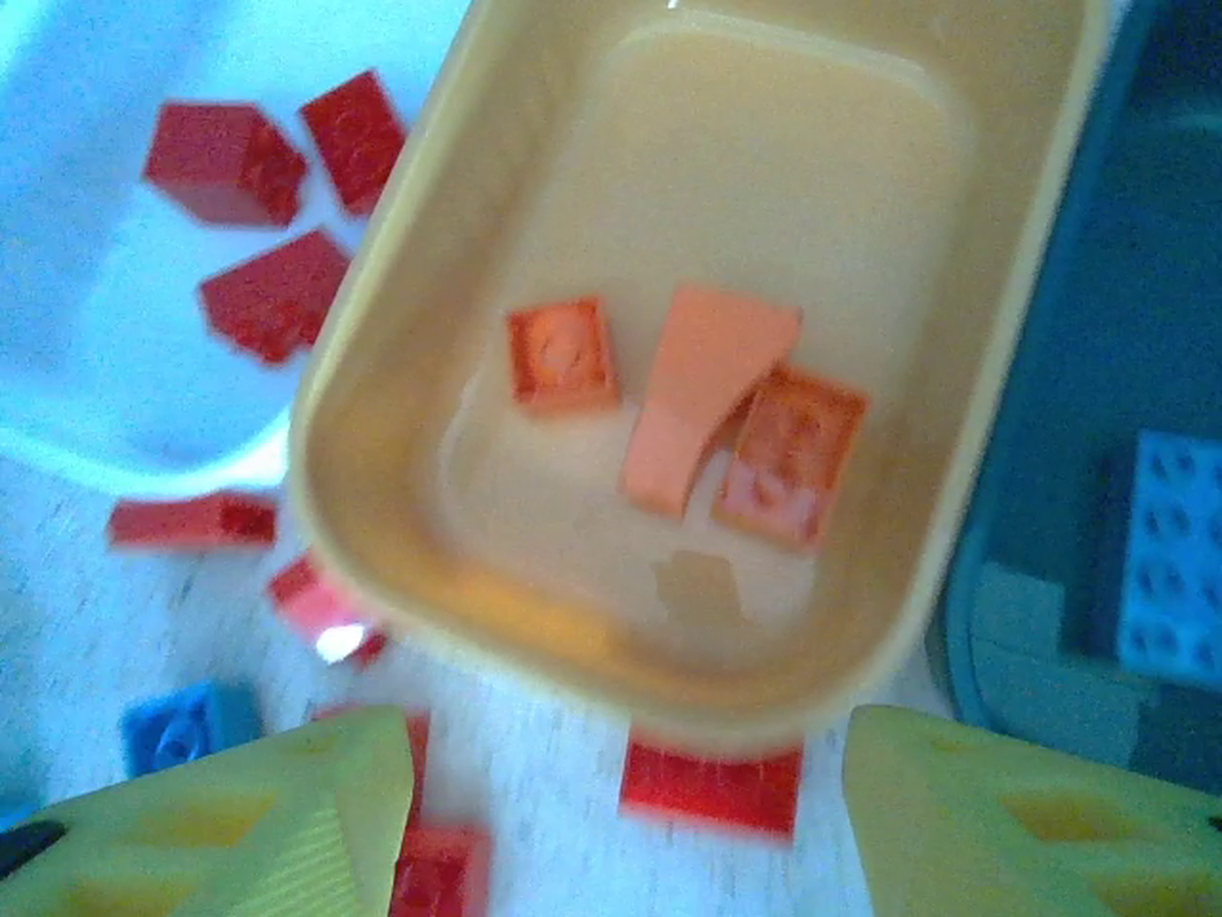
1. If I poke the orange lego at 804,421 on its right side, will it slide toward the centre of the photo?
Yes.
2. Taking min over x of the image's centre point and the orange lego at 804,421, which would be picked, the object or the centre?
The centre.
